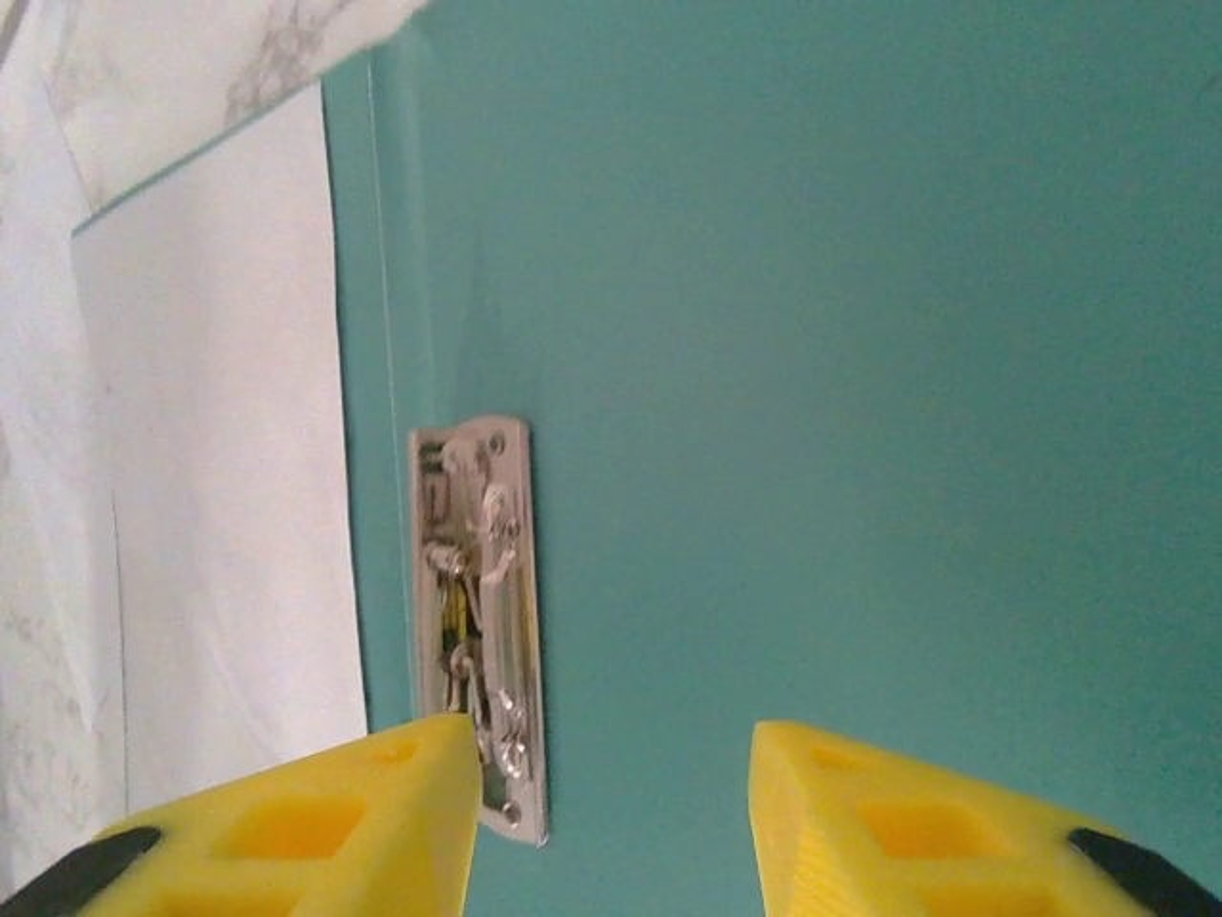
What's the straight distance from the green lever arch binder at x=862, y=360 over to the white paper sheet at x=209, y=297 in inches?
about 9.8 inches
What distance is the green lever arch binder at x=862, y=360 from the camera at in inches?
about 4.8 inches
